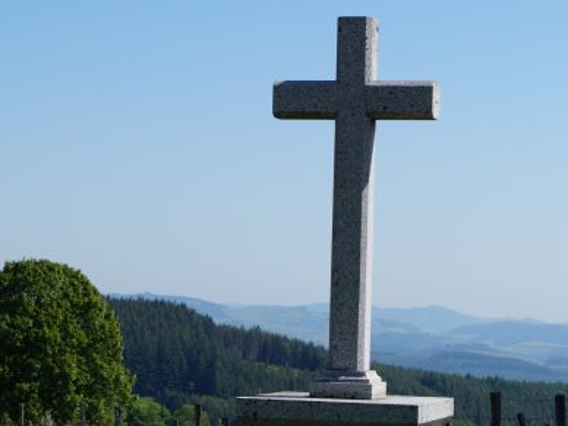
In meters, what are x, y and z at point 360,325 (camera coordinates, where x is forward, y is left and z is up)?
(10.15, -0.61, -0.90)

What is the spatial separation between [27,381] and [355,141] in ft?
122

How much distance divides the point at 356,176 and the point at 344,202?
0.23 meters

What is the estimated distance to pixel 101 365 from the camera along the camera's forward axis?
1914 inches

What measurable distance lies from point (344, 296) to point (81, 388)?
1530 inches

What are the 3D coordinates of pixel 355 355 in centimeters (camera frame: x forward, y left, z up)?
(1007, -56, -112)

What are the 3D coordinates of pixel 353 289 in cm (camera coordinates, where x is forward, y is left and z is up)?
(1008, -55, -60)

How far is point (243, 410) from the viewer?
966cm

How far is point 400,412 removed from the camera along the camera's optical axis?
924cm

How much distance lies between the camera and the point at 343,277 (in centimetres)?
1013

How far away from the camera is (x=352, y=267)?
10141 mm

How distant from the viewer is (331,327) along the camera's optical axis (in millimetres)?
9757

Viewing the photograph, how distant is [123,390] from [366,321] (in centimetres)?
4106

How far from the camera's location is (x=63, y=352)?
153 ft

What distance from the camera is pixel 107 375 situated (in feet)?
160

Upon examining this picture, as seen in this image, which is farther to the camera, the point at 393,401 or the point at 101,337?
the point at 101,337

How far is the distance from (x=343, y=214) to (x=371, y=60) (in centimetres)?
129

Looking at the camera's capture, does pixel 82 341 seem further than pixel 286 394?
Yes

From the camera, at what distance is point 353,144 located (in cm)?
1029

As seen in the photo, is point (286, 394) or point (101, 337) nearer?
point (286, 394)

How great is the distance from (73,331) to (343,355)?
126 ft
